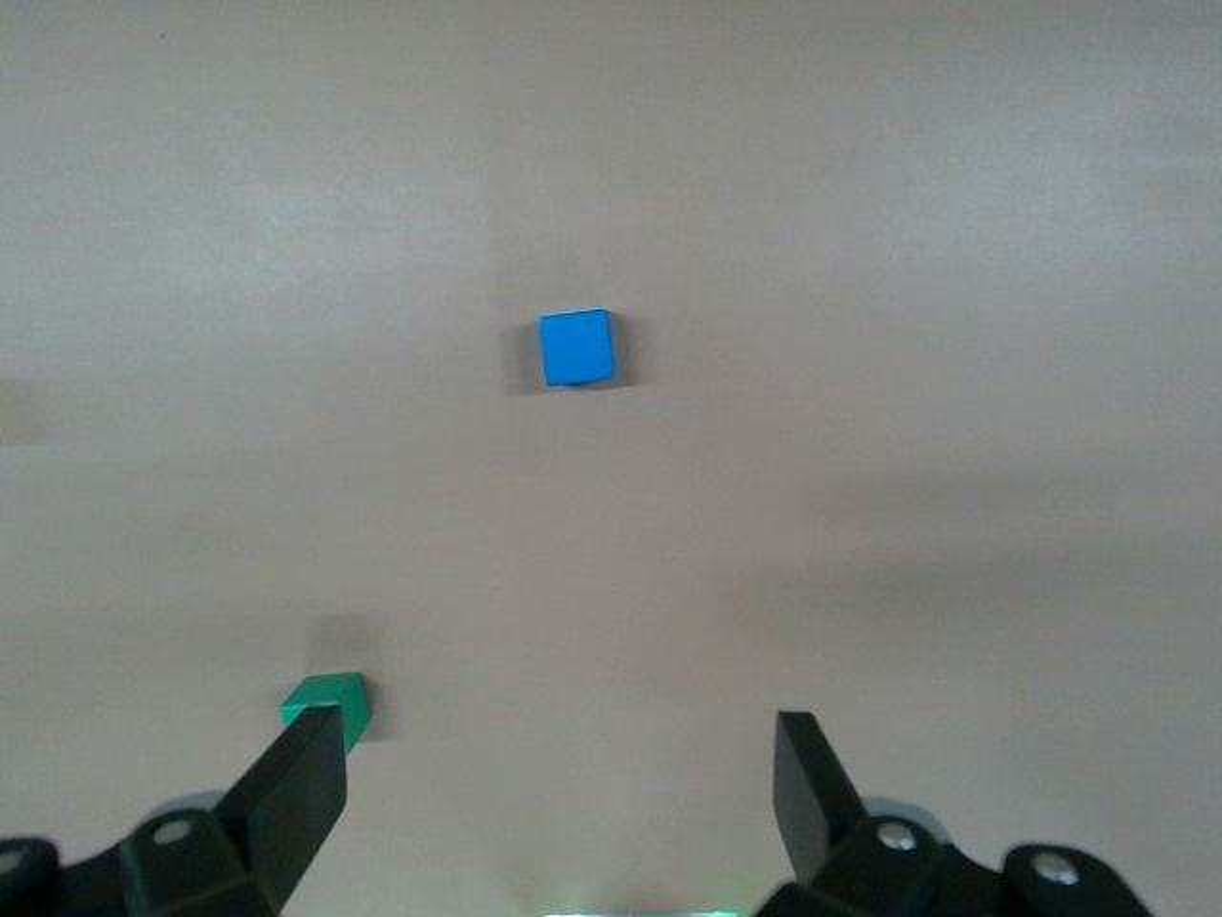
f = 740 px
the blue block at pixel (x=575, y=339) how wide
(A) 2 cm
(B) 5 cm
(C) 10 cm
B

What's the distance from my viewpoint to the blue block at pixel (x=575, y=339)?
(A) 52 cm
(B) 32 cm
A

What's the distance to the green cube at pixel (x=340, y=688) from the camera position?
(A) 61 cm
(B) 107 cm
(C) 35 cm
A

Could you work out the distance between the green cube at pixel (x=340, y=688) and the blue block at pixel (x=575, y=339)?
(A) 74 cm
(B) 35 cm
B

